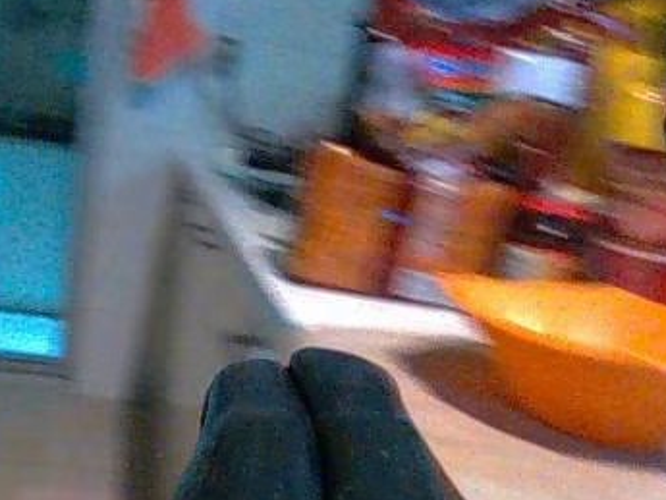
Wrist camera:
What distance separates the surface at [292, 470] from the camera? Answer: The distance from the camera to the surface at [292, 470] is 0.067 metres.
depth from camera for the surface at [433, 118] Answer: The estimated depth of the surface at [433, 118] from the camera is 0.664 metres.
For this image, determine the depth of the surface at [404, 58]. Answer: In camera coordinates, the surface at [404, 58] has a depth of 0.654 metres.
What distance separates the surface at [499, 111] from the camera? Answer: From where the picture was taken, the surface at [499, 111] is about 0.667 metres away.
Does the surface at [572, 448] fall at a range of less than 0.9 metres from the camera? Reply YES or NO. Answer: YES
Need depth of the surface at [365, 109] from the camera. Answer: The depth at the surface at [365, 109] is 0.689 metres.
